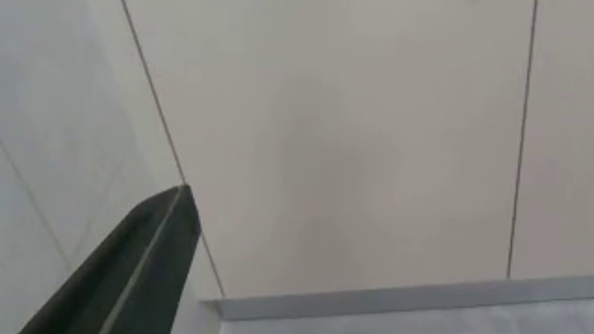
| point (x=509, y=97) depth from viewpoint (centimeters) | 62 |
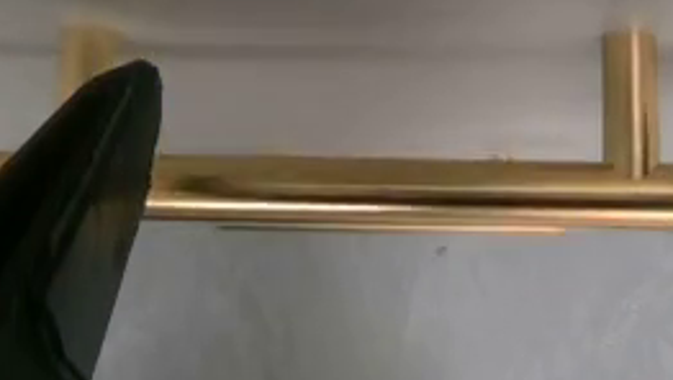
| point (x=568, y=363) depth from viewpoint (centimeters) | 55 |
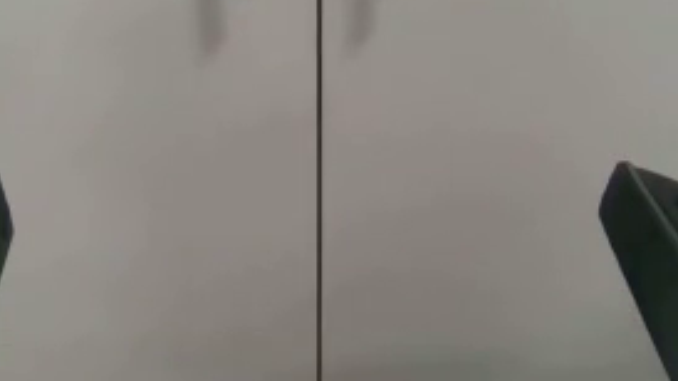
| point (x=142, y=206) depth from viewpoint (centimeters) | 48 |
